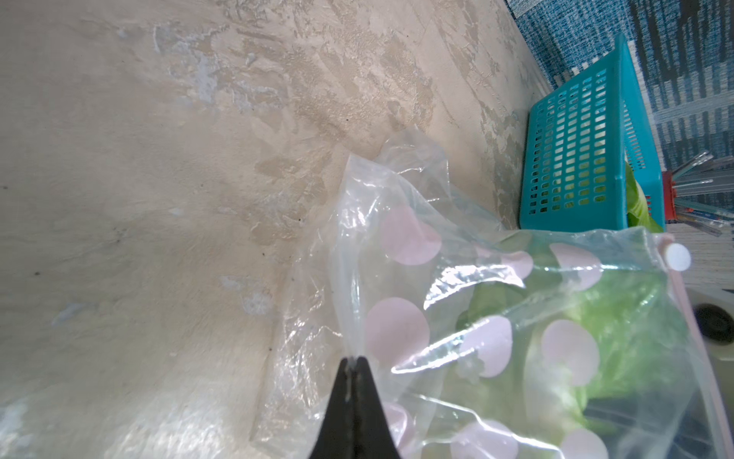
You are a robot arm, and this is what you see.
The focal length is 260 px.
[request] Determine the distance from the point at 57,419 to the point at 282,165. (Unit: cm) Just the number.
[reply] 13.9
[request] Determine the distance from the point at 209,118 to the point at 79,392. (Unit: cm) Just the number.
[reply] 12.4
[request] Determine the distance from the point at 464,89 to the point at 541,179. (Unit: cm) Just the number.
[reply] 15.2
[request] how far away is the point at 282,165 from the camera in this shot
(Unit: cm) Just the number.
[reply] 15.8
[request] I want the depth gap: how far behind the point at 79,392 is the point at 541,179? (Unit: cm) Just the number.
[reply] 22.6
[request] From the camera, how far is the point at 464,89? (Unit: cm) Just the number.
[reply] 29.0
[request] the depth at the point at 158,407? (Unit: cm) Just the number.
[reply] 11.6
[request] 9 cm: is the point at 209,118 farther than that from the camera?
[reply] yes
